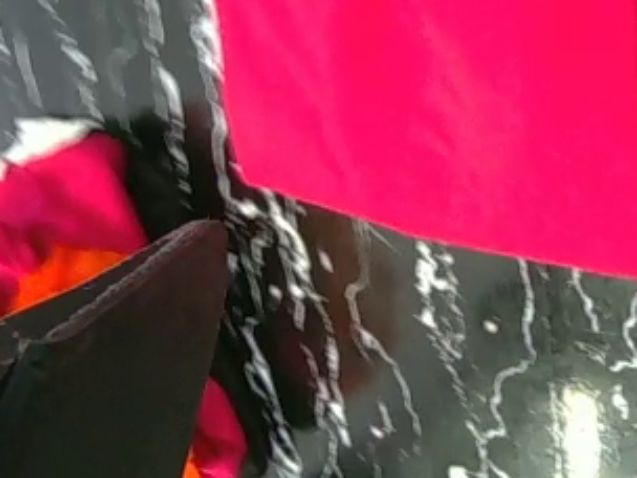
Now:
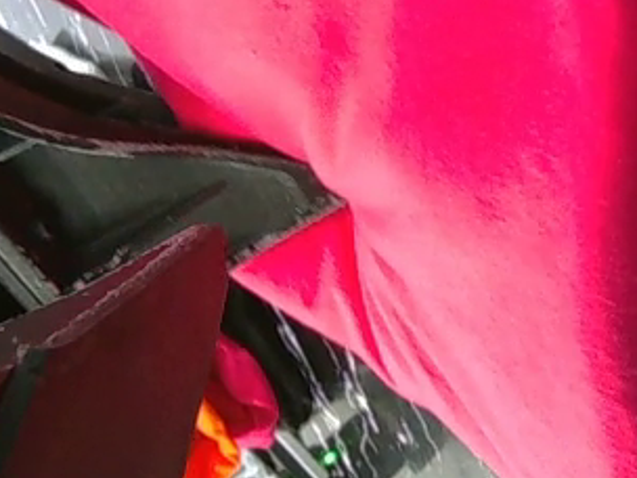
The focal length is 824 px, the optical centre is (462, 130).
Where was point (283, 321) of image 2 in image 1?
[257, 354]
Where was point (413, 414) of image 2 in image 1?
[396, 386]
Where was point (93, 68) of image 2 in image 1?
[89, 129]
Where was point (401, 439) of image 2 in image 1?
[375, 437]
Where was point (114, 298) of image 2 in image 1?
on the gripper
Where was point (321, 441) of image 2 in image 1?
out of view
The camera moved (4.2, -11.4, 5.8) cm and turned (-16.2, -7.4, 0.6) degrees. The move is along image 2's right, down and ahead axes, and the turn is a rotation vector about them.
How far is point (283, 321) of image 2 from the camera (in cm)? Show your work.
Match in image 1: (257, 354)
Lens distortion: small
Without the rotation = (257, 354) rotated by (16.2, 7.4, -0.6) degrees = (374, 115)
Disparity in y = 115 - 321 = -206 px
Pixels from centre = 115 - 130 = -15 px
Depth = (focal length * move down - pixels from centre * move ahead) / disparity = (824 * (-11.4) - (-15) * 5.8) / (-206) = (-9393.6 - (-87)) / (-206) = -9306.6 / (-206) = 45.2 cm
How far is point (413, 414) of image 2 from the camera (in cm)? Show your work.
Match in image 1: (396, 386)
Lens distortion: small
Without the rotation = (396, 386) rotated by (16.2, 7.4, -0.6) degrees = (505, 145)
Disparity in y = 145 - 414 = -269 px
Pixels from centre = 145 - 130 = 15 px
Depth = (focal length * move down - pixels from centre * move ahead) / disparity = (824 * (-11.4) - 15 * 5.8) / (-269) = (-9393.6 - 87) / (-269) = -9480.6 / (-269) = 35.2 cm
